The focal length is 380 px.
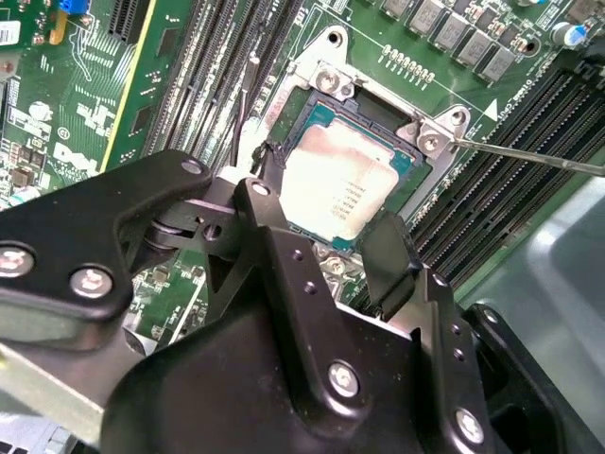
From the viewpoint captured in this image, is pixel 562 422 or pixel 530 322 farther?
pixel 530 322

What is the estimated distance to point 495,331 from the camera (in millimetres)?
114

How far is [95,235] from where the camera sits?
7.1 cm

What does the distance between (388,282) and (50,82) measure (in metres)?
0.154

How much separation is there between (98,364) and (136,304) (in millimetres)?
160

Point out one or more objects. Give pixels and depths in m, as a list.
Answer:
- cpu [344, 184]: 0.156 m
- motherboard [170, 105]: 0.147 m

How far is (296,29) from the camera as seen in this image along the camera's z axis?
0.440ft

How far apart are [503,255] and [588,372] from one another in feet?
0.204

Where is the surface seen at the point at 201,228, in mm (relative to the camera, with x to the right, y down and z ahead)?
(-29, 1, 108)

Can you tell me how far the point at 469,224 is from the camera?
6.60 inches

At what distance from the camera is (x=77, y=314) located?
58 millimetres

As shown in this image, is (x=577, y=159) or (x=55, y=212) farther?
(x=577, y=159)

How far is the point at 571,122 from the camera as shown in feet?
0.468

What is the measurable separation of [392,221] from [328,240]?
3.6 cm

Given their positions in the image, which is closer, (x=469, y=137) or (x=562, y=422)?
(x=562, y=422)

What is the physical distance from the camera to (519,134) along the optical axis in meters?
0.147

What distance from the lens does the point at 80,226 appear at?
7.1 centimetres

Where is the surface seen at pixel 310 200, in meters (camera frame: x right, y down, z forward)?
(0.004, -0.010, 0.161)
